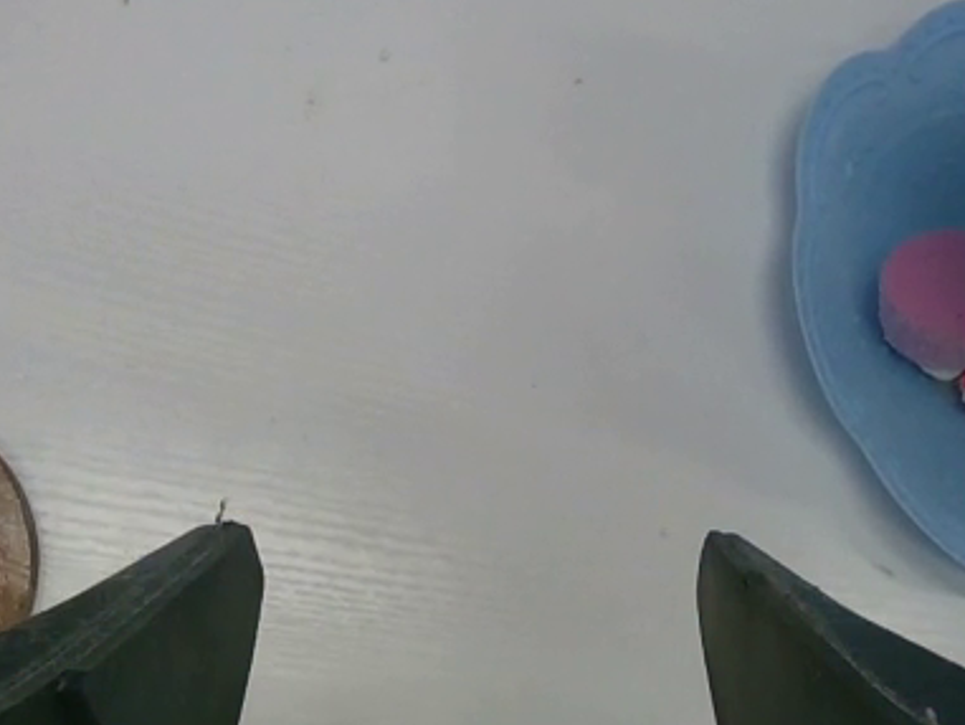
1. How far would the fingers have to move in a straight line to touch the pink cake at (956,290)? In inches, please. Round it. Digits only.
11
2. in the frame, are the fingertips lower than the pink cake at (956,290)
yes
